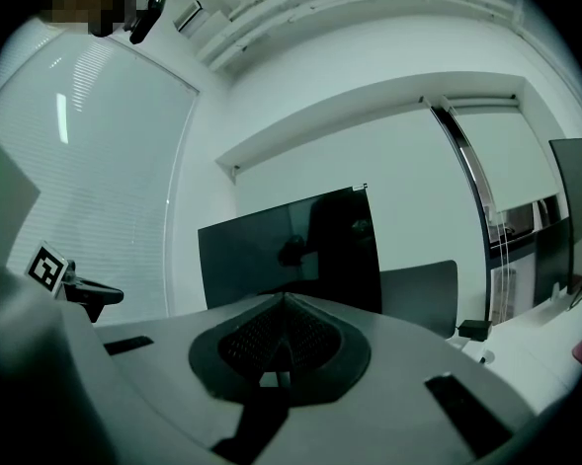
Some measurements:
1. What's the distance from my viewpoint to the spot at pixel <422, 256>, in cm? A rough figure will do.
49 cm
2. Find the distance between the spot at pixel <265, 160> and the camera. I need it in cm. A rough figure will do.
90 cm
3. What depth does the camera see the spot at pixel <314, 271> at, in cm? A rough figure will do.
32 cm
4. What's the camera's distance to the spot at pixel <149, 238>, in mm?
545 mm
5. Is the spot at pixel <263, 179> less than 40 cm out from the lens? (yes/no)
no
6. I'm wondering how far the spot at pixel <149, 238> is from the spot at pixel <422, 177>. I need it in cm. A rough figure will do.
127 cm
